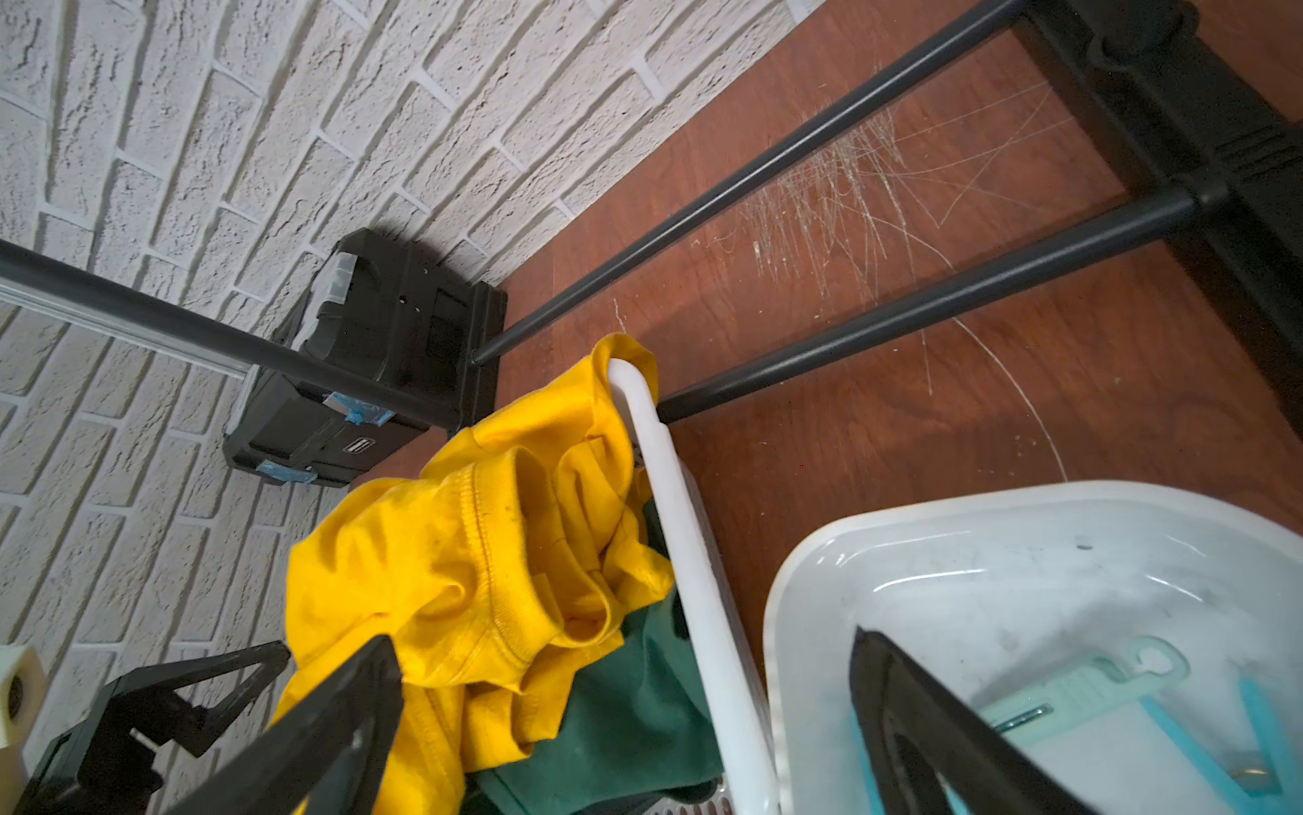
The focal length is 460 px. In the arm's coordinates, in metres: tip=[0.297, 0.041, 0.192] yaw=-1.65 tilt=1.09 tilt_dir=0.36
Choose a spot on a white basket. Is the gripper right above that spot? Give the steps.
White basket: at (670, 522)
Spot straight below the gripper: (873, 656)
Error right in the picture ≈ -0.046 m
Error up in the picture ≈ 0.049 m
Picture right, in the arm's axes = (cos(yaw), sin(yaw)) = (cos(-1.65), sin(-1.65)) = (-0.079, -0.997)
Picture up, in the arm's axes = (-sin(yaw), cos(yaw)) = (0.997, -0.079)
Move = error right · picture right + error up · picture up = -0.046 · (-0.079, -0.997) + 0.049 · (0.997, -0.079) = (0.052, 0.042) m
New position = tip + move = (0.297, 0.041) + (0.052, 0.042) = (0.349, 0.083) m
Length of the move = √(0.052² + 0.042²) = 0.067 m
Lined up (within 0.02 m)? 0.067 ≥ 0.02, so no
